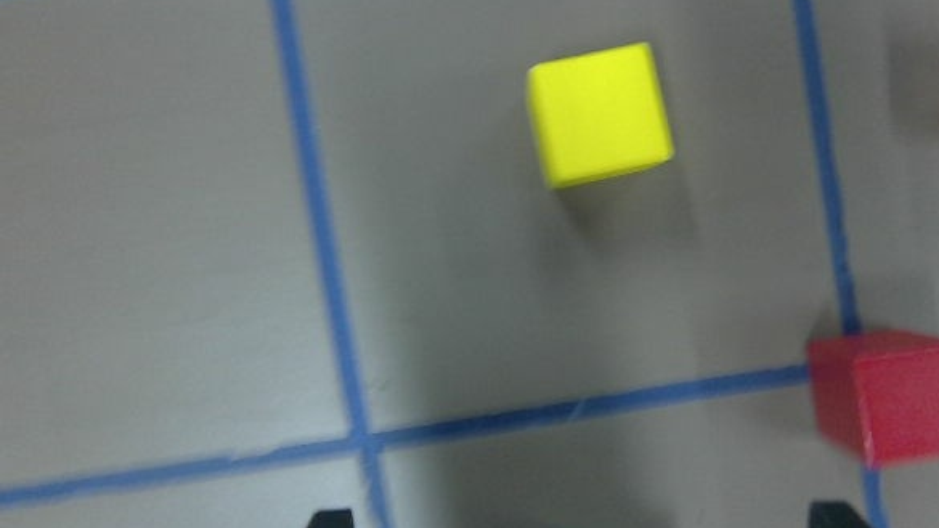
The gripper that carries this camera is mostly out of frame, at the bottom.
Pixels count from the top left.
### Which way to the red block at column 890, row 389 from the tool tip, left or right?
right

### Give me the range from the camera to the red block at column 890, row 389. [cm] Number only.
31

